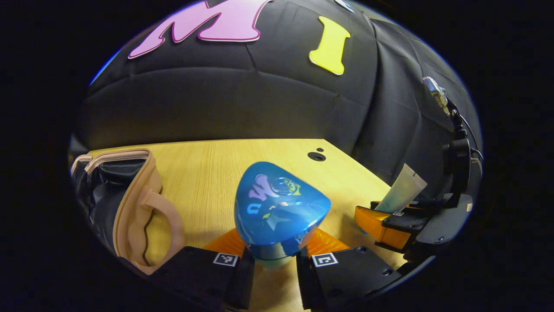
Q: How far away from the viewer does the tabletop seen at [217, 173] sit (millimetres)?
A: The depth is 254 millimetres.
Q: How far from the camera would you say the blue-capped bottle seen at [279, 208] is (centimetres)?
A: I'd estimate 6.0 centimetres.
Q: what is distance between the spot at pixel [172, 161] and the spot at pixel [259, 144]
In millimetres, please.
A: I'd say 241 millimetres.
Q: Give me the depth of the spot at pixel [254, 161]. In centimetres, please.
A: I'd estimate 31.3 centimetres.
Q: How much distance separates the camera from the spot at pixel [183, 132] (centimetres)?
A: 30.3 centimetres, roughly.
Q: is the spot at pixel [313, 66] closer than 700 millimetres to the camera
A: yes
